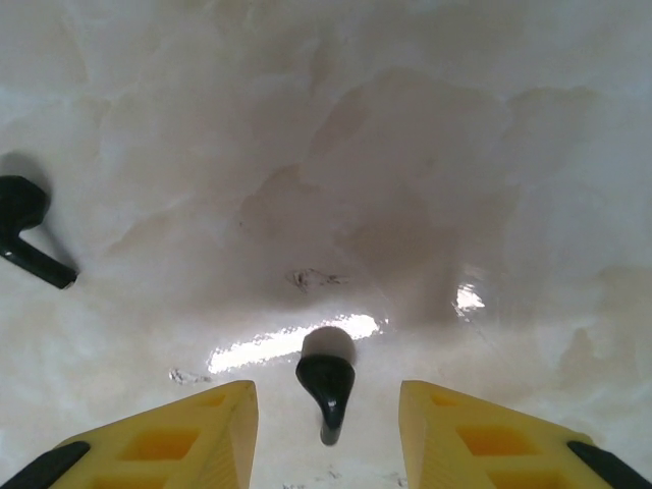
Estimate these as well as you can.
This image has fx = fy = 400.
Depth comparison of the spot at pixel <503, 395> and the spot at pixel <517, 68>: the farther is the spot at pixel <503, 395>.
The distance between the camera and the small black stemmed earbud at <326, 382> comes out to 4.1 in.
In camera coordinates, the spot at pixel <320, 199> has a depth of 4.0 in.
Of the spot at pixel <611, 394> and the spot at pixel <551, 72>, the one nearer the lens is the spot at pixel <551, 72>.
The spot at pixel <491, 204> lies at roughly 3.9 in from the camera.
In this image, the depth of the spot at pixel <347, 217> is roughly 4.0 in.
